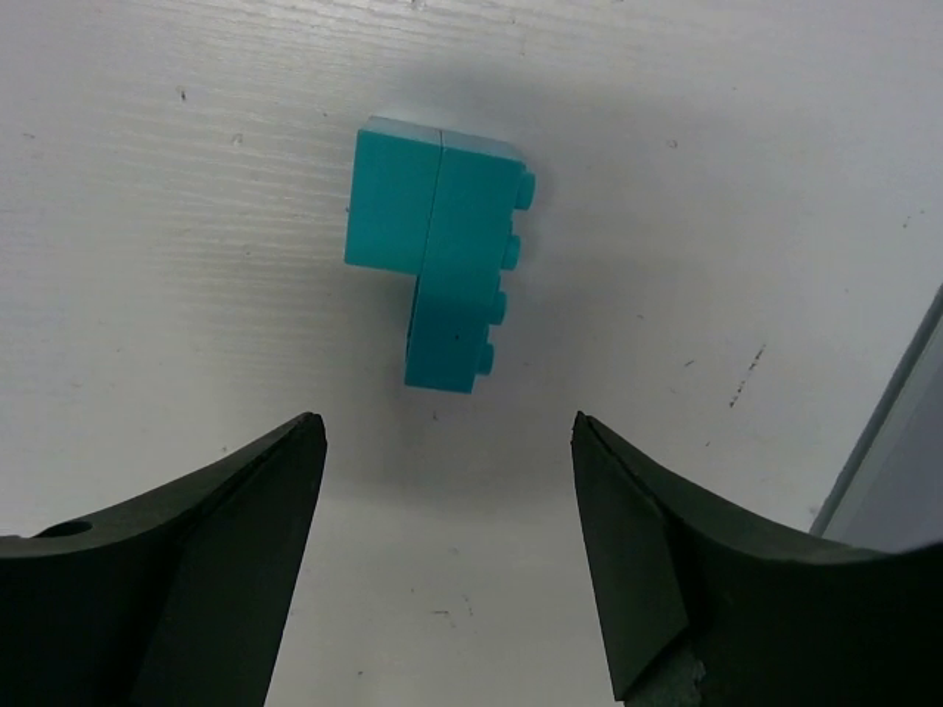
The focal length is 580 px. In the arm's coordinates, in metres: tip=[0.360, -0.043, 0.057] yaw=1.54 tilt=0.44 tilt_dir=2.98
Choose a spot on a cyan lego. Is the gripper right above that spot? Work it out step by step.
Cyan lego: pixel (436, 195)
Where the gripper would land: (446, 399)
Gap right in the picture ~ -0.001 m
Gap up in the picture ~ 0.057 m
Picture right, in the arm's axes = (cos(yaw), sin(yaw)) = (cos(1.54), sin(1.54)) = (0.031, 1.000)
Picture up, in the arm's axes = (-sin(yaw), cos(yaw)) = (-1.000, 0.031)
Move = gap right * picture right + gap up * picture up = -0.001 * (0.031, 1.000) + 0.057 * (-1.000, 0.031) = (-0.057, 0.001) m
Goal = tip + move = (0.360, -0.043) + (-0.057, 0.001) = (0.303, -0.042) m
Length of the move = sqrt((-0.057)**2 + 0.001**2) = 0.057 m
Lined up (within 0.02 m)? 0.057 >= 0.02, so no
